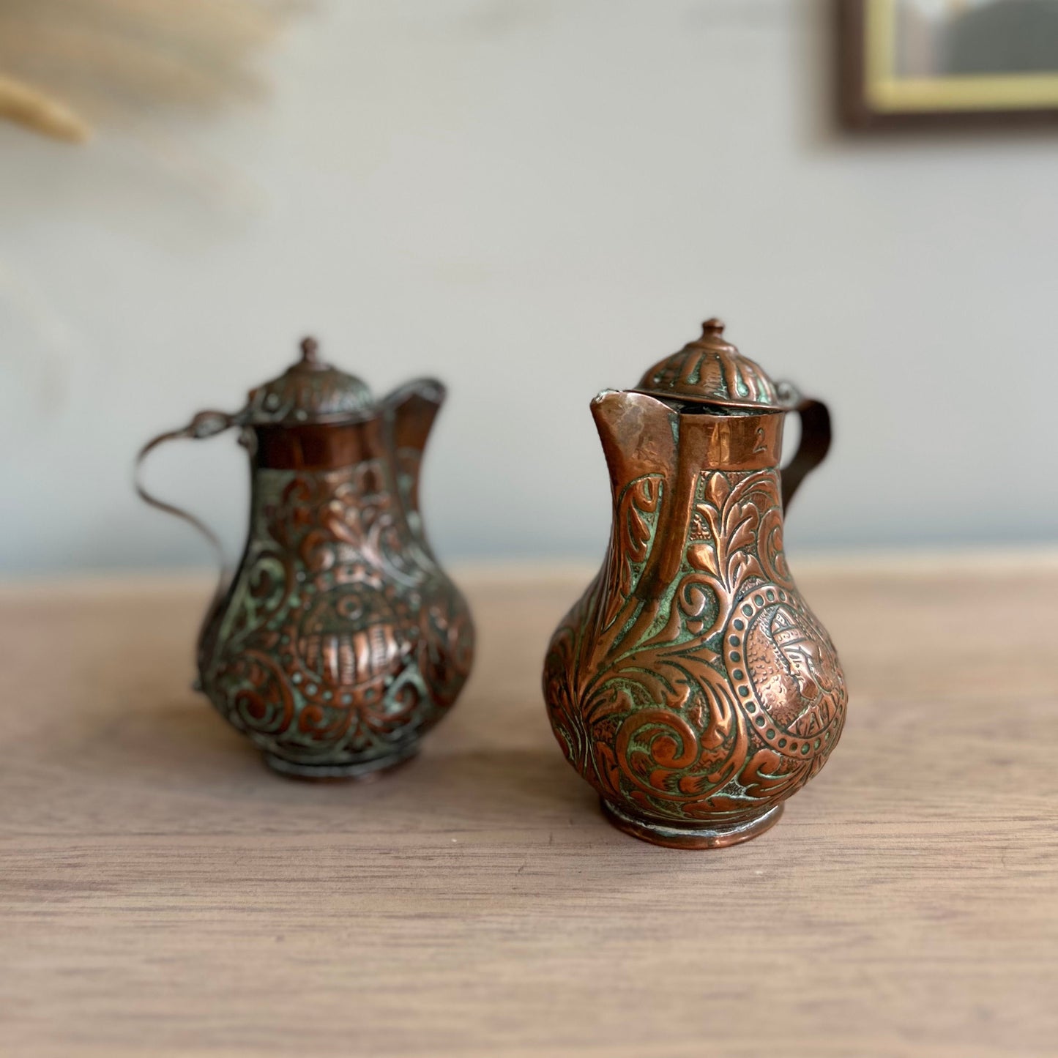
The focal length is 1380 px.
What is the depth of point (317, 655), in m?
0.34
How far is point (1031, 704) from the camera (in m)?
0.40
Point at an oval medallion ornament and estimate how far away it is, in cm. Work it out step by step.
Location: (785, 673)
Edge pixels: (755, 589), (813, 753)
Span in pixels = sqrt((813 - 755)^2 + (753 - 589)^2) = 174 px
Physical span: about 4.0 cm
Distance = focal length * physical span / span in pixels = 1380 * 4.0 / 174 = 31.7 cm
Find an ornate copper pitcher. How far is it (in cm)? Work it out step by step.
Location: (696, 611)
Edge pixels: (687, 844), (713, 320)
Span in pixels = sqrt((713 - 687)^2 + (844 - 320)^2) = 525 px
Physical span: about 11.9 cm
Distance = focal length * physical span / span in pixels = 1380 * 11.9 / 525 = 31.3 cm
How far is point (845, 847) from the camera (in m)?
0.33
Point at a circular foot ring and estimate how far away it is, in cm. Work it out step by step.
Location: (687, 832)
Edge pixels: (608, 819), (768, 829)
Span in pixels = sqrt((768 - 608)^2 + (829 - 819)^2) = 160 px
Physical span: about 3.9 cm
Distance = focal length * physical span / span in pixels = 1380 * 3.9 / 160 = 33.6 cm
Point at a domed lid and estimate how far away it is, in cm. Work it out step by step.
Location: (714, 375)
Edge pixels: (654, 365), (786, 389)
Span in pixels = sqrt((786 - 654)^2 + (389 - 365)^2) = 134 px
Physical span: about 3.0 cm
Distance = focal length * physical span / span in pixels = 1380 * 3.0 / 134 = 30.9 cm
